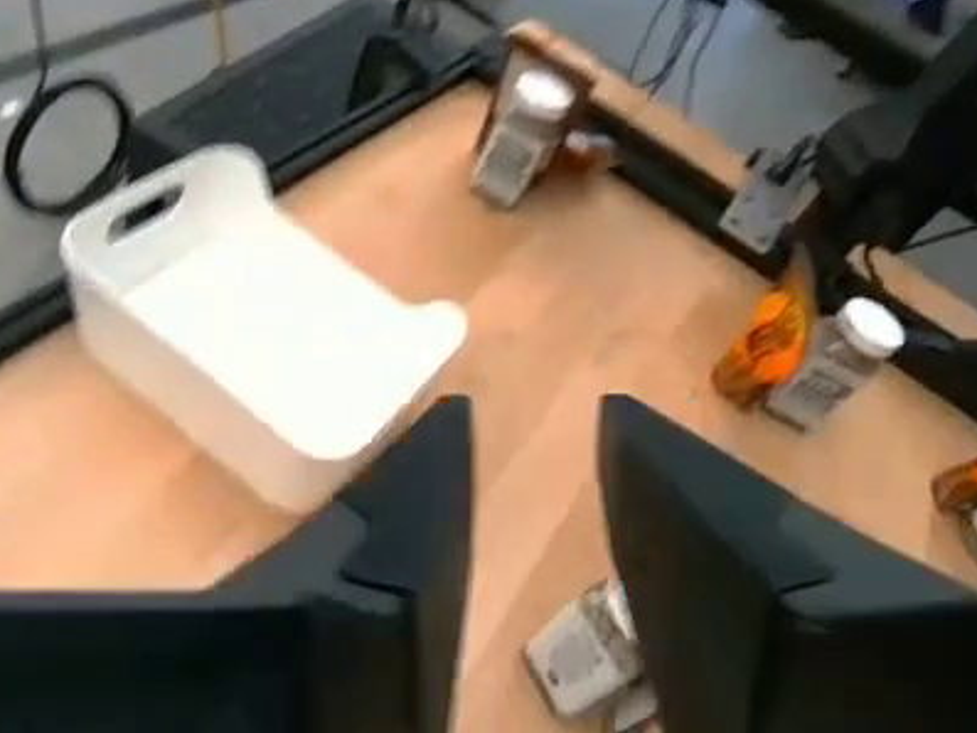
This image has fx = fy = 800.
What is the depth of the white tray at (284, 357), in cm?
49.3
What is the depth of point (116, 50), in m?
1.942
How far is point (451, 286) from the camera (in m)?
0.592
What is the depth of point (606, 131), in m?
0.784
